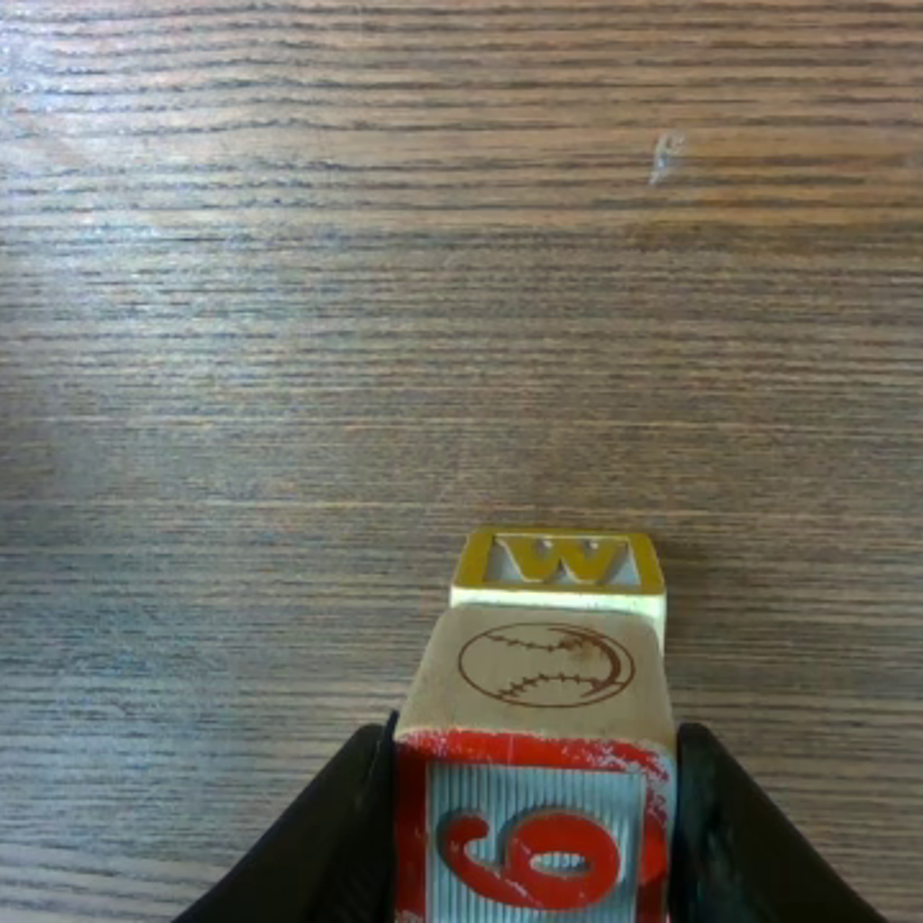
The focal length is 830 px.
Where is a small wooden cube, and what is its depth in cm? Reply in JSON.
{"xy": [534, 726], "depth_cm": 8.5}
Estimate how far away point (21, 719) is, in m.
0.16
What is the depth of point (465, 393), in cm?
13.9
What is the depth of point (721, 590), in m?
0.14
